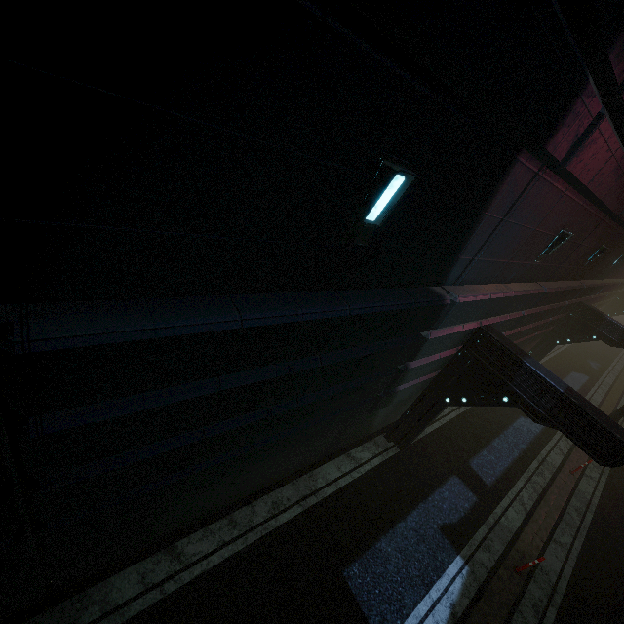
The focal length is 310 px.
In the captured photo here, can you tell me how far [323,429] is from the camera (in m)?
6.41

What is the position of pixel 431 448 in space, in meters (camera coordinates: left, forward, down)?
(-4.12, 10.77, 4.73)

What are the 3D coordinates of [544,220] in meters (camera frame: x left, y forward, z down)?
(-4.55, 6.11, -1.79)

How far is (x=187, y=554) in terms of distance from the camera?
612 cm

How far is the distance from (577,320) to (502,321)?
1043 cm

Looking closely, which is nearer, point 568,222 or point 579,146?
point 579,146

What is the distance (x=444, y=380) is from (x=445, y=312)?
3418 millimetres

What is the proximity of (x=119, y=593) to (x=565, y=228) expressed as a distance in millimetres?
11512

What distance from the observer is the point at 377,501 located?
8500 mm

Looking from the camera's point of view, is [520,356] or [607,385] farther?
[607,385]

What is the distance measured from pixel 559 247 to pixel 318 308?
710 cm

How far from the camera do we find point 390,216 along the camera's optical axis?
344 centimetres

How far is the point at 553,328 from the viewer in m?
16.5

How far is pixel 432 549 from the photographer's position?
804 cm

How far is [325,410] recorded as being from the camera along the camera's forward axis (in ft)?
18.9

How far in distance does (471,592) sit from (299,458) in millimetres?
5287

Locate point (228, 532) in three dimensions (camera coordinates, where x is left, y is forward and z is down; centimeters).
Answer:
(178, 666, 471)

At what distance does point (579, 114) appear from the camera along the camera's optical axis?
12.4 feet

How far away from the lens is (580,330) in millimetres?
15672

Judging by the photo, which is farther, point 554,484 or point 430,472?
point 554,484

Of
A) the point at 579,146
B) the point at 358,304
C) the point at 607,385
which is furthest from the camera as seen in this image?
the point at 607,385

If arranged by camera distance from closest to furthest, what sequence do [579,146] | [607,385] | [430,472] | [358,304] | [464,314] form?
[358,304]
[579,146]
[464,314]
[430,472]
[607,385]

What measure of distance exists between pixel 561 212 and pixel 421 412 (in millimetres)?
6225
